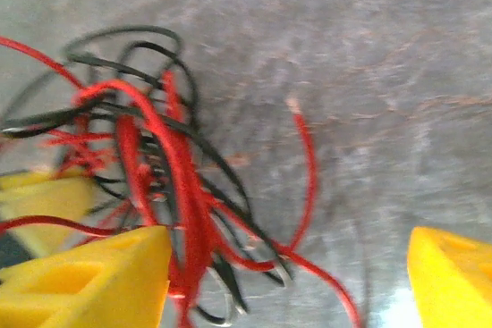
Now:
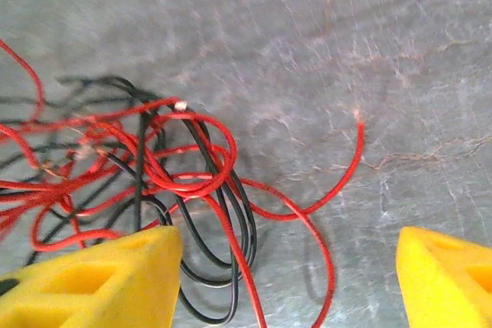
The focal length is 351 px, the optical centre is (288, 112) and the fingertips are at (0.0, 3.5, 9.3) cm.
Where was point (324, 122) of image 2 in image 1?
[342, 58]
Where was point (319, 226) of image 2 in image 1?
[334, 192]
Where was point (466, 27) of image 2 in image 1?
out of view
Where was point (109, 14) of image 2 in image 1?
out of view
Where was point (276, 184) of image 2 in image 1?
[287, 138]
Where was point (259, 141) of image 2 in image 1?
[267, 87]
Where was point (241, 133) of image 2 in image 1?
[247, 78]
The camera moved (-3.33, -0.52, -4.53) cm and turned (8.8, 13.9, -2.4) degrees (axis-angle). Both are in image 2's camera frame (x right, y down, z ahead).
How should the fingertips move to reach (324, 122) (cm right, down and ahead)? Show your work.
Same point in image 1: (342, 58)
Lens distortion: small
With the camera's turn undone = (342, 58) rotated by (-8.8, -13.9, 2.4) degrees = (257, 113)
Disparity in x = 257 - 324 = -67 px
Pixels from centre = 257 - 288 = -31 px
Depth = (focal length · move right - pixels from centre · move ahead) / disparity = (351 · (-3.33) - (-31) · (-4.53)) / (-67) = (-1168.83 - 140.43) / (-67) = -1309.26 / (-67) = 19.5 cm
Right of the camera = (x - centre x) · depth / focal length = (324 - 288) · 19.5 / 351 = 2.0 cm
Down from the camera = (y - centre y) · depth / focal length = (122 - 112) · 19.5 / 351 = 0.6 cm
From the fingertips = (right, down, depth) - fingertips = (2.0, 0.6, 19.5) - (0.0, 3.5, 9.3) = (2.0, -2.9, 10.2) cm
If I closed now, would that point be between the fingertips? no
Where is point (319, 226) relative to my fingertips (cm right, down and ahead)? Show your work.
Same point in image 1: (334, 192)
Lens distortion: small
With the camera's turn undone = (334, 192) rotated by (-8.8, -13.9, 2.4) degrees = (244, 252)
Disparity in x = 244 - 319 = -75 px
Pixels from centre = 244 - 288 = -44 px
Depth = (focal length · move right - pixels from centre · move ahead) / disparity = (351 · (-3.33) - (-44) · (-4.53)) / (-75) = (-1168.83 - 199.32) / (-75) = -1368.15 / (-75) = 18.2 cm
Right of the camera = (x - centre x) · depth / focal length = (319 - 288) · 18.2 / 351 = 1.6 cm
Down from the camera = (y - centre y) · depth / focal length = (226 - 112) · 18.2 / 351 = 5.9 cm
From the fingertips = (right, down, depth) - fingertips = (1.6, 5.9, 18.2) - (0.0, 3.5, 9.3) = (1.6, 2.4, 8.9) cm
If I closed now, would that point be between the fingertips? no
